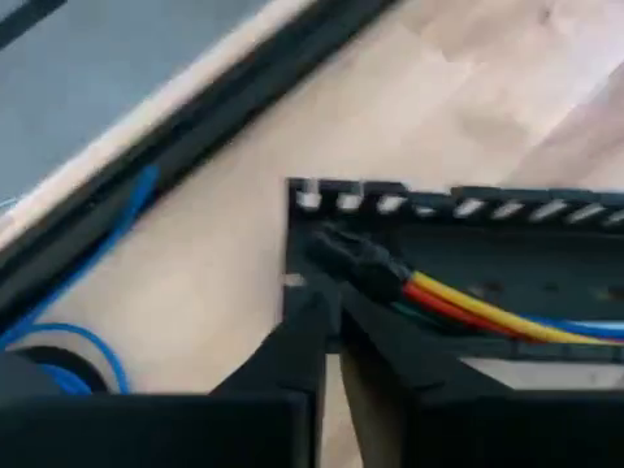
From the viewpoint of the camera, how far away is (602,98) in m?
0.192

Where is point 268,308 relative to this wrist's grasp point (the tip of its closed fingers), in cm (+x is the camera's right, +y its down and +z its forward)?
(-2.4, 1.0, 5.8)

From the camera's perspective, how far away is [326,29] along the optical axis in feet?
0.591

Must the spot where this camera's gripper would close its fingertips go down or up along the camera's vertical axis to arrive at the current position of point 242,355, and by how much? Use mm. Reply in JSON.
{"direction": "down", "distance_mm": 27}

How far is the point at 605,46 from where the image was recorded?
199 millimetres

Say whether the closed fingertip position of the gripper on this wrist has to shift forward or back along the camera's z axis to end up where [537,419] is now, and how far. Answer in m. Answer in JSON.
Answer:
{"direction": "back", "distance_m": 0.074}

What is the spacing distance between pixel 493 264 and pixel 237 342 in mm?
102

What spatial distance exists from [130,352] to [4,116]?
102.5cm

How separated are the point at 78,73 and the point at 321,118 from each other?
3.241 feet

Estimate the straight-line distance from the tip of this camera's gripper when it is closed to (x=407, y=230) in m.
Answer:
0.065

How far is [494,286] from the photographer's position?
0.512 feet

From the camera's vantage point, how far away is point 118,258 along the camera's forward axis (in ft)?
0.560

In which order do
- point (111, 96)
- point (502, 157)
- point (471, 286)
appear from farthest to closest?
1. point (111, 96)
2. point (502, 157)
3. point (471, 286)

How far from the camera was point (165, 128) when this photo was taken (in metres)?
0.168

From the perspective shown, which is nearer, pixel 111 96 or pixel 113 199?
pixel 113 199

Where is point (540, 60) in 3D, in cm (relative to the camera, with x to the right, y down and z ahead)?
(10.5, -8.0, 19.6)

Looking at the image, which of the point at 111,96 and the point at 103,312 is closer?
the point at 103,312

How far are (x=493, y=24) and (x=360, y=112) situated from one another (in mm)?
79

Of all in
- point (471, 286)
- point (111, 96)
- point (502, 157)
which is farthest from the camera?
point (111, 96)

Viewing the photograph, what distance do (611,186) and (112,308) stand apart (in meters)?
0.215

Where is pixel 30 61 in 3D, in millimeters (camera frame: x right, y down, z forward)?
(-653, -400, 952)

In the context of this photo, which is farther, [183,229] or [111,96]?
[111,96]

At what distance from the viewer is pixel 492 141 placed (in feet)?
0.610

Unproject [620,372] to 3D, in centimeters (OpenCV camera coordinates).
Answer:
(11.8, 5.3, 16.2)

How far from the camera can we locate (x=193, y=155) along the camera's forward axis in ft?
0.561

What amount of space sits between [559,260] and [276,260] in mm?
108

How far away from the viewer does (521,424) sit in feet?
0.119
